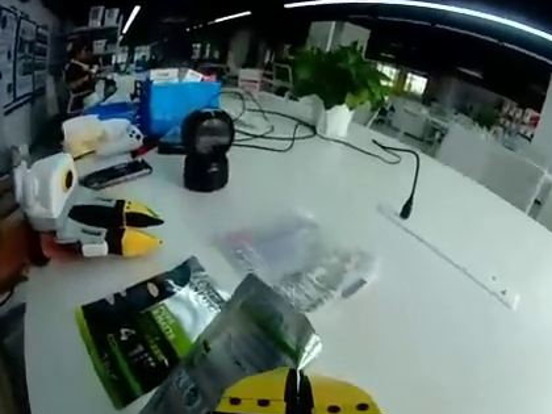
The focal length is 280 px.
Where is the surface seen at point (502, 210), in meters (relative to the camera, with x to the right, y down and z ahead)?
(0.653, -0.008, 0.614)

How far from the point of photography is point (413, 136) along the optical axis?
12.431 ft

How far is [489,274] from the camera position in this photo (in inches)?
13.86

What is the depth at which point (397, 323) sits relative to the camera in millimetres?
263

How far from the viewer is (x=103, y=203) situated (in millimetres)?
309

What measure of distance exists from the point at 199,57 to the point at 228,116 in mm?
5754

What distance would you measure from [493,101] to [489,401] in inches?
211.35

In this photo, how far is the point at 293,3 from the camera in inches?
170.37

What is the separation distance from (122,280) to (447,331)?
379 mm

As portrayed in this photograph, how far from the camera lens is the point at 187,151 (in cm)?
45.3

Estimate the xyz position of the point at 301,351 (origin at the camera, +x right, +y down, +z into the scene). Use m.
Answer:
(0.011, 0.067, 0.116)

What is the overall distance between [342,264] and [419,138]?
4138 mm

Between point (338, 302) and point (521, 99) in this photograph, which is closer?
point (338, 302)

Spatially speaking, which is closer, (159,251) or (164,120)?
(159,251)

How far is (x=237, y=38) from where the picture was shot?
4.933 metres

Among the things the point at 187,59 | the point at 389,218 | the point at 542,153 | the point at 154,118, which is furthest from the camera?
the point at 187,59

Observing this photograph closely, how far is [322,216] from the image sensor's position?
443 millimetres

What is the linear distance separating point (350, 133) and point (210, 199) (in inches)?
27.67

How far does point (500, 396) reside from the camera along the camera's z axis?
0.545 feet

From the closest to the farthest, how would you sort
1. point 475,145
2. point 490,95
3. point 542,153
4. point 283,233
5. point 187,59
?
point 283,233 → point 475,145 → point 542,153 → point 490,95 → point 187,59

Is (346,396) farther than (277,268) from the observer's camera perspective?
No

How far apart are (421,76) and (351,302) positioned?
5392mm

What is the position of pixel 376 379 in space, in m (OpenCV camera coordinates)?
(0.088, 0.154, 0.204)
